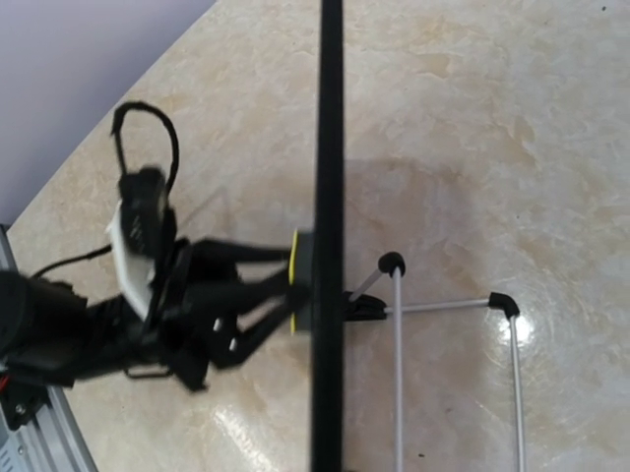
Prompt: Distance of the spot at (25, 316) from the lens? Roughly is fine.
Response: 28 cm.

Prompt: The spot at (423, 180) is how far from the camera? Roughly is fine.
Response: 42 cm.

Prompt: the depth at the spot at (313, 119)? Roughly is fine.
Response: 49 cm.

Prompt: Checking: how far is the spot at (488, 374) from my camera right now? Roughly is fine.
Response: 34 cm.

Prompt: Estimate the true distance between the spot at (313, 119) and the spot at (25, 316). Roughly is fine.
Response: 32 cm.

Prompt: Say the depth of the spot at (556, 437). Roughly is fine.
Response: 31 cm.

